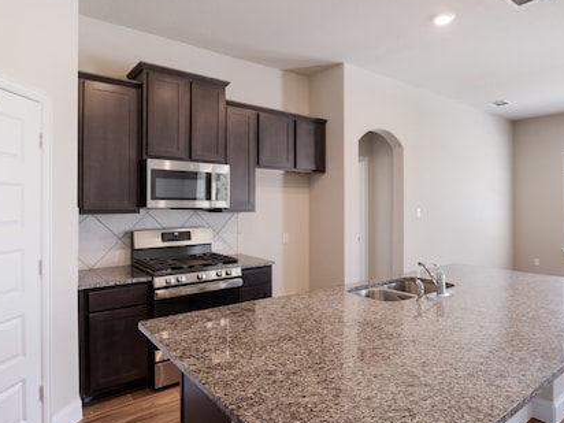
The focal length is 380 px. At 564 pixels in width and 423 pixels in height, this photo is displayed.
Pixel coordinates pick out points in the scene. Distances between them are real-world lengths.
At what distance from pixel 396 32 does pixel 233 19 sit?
1.42m

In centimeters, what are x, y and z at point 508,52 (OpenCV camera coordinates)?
(226, -159, 370)

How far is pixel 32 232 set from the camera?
2136 mm

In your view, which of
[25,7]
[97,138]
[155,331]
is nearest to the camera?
[155,331]

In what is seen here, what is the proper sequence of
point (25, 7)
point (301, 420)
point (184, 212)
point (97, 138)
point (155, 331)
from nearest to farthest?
point (301, 420) → point (155, 331) → point (25, 7) → point (97, 138) → point (184, 212)

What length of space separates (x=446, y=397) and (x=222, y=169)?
8.84 feet

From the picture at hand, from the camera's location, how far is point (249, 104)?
3.69 m

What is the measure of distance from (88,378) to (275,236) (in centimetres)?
216

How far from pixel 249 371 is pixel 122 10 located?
114 inches

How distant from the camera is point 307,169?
13.5 ft

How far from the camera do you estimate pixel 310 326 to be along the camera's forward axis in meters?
1.69

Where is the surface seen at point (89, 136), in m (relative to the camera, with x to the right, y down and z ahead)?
(-1.38, -0.55, 2.75)

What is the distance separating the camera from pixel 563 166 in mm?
6215

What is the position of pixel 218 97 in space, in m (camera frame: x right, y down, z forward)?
(-0.56, -1.01, 3.33)

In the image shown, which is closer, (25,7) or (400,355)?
(400,355)

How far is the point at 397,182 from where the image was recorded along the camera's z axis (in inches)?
188

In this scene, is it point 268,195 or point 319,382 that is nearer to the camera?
point 319,382

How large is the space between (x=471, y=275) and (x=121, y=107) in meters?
2.87

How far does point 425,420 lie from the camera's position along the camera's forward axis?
3.18ft

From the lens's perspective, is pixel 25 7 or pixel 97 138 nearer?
pixel 25 7

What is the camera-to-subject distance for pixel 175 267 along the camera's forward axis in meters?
3.01

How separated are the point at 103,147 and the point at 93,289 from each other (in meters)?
1.02

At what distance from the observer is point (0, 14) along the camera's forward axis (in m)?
1.92
